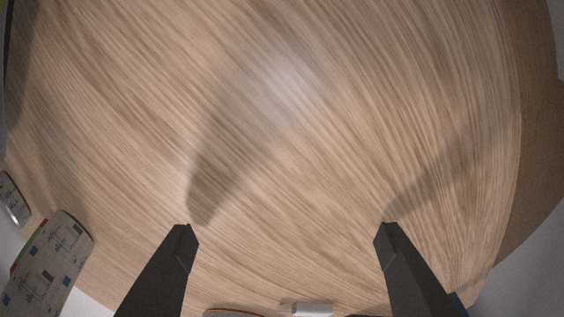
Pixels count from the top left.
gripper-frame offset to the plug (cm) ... right: 1.9 / down: 11.0 / back: 0.2
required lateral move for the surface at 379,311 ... right
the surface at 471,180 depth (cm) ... 8.5
